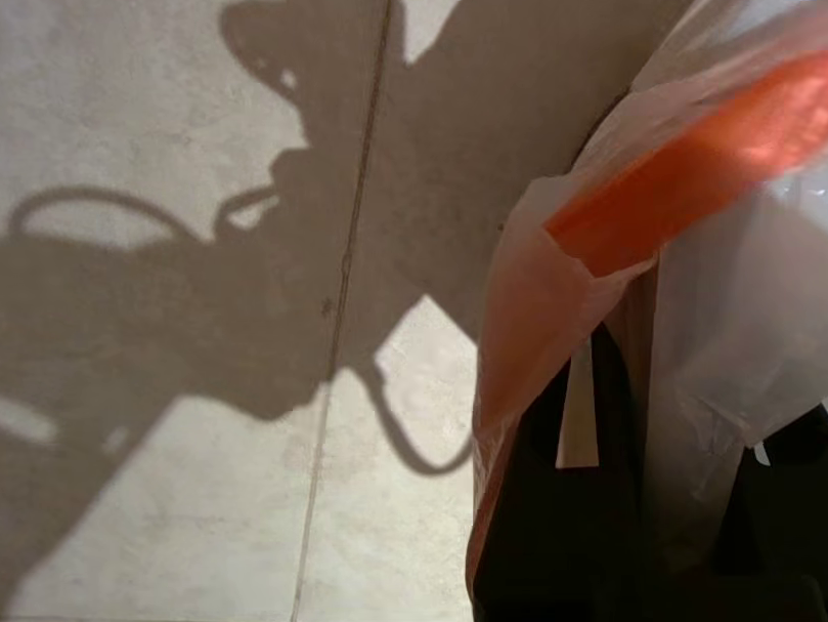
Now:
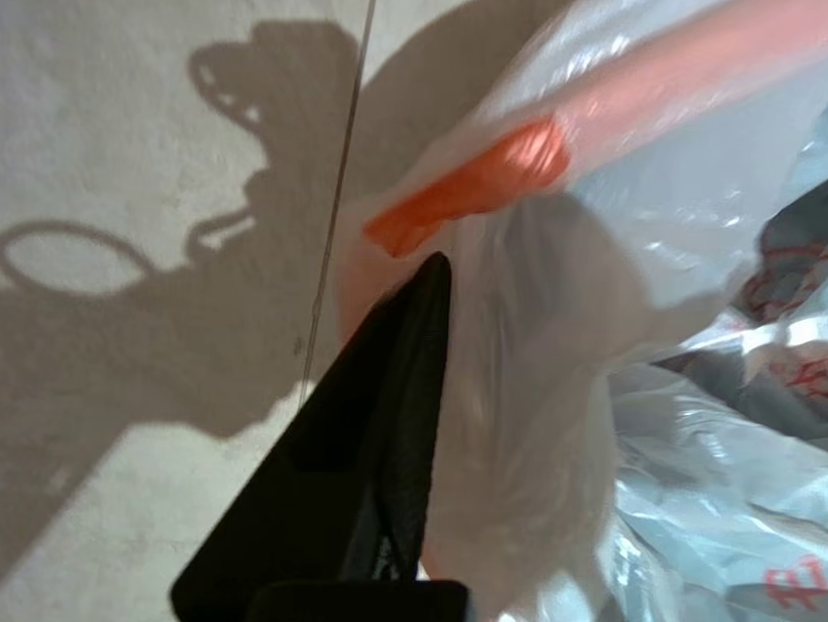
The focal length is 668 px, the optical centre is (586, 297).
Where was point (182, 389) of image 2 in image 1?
[200, 353]
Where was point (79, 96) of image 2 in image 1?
[71, 16]
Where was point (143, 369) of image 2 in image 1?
[157, 330]
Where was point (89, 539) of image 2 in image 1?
[107, 513]
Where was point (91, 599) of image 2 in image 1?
[113, 576]
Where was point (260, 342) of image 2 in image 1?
[284, 302]
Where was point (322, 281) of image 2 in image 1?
[353, 233]
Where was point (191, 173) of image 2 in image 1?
[203, 108]
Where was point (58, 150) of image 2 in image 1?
[52, 79]
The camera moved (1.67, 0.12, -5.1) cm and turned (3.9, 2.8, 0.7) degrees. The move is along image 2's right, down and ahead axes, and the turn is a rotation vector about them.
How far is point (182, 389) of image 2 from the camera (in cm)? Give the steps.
In image 1: (200, 353)
Lens distortion: small
Without the rotation = (200, 353) rotated by (-3.9, -2.8, -0.7) degrees = (153, 407)
Disparity in x = 153 - 182 = -29 px
Pixels from centre = 153 - 586 = -433 px
Depth = (focal length * move right - pixels from centre * move ahead) / disparity = (668 * 1.67 - (-433) * (-5.1)) / (-29) = (1115.56 - 2208.3) / (-29) = -1092.74 / (-29) = 37.7 cm
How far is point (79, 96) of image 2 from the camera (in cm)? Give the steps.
In image 1: (71, 16)
Lens distortion: small
Without the rotation = (71, 16) rotated by (-3.9, -2.8, -0.7) degrees = (28, 65)
Disparity in x = 28 - 79 = -51 px
Pixels from centre = 28 - 586 = -558 px
Depth = (focal length * move right - pixels from centre * move ahead) / disparity = (668 * 1.67 - (-558) * (-5.1)) / (-51) = (1115.56 - 2845.8) / (-51) = -1730.24 / (-51) = 33.9 cm
